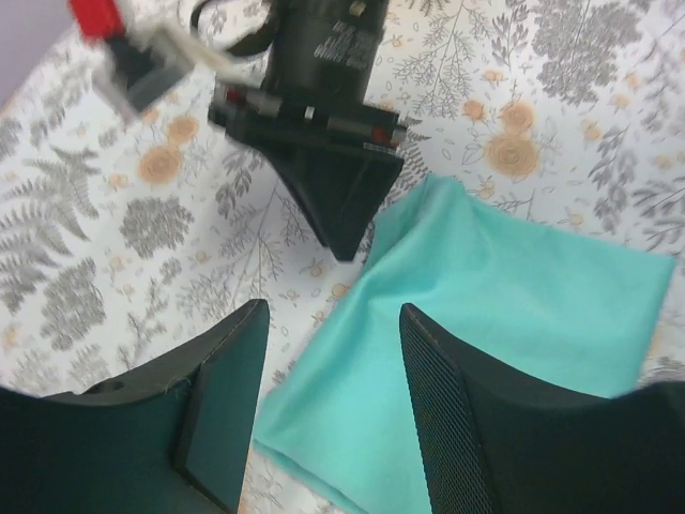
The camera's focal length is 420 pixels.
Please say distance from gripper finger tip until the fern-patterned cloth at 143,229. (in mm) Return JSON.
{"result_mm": 266}
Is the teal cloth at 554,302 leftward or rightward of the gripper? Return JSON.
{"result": "right"}
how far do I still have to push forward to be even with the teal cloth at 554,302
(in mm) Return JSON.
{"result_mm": 75}
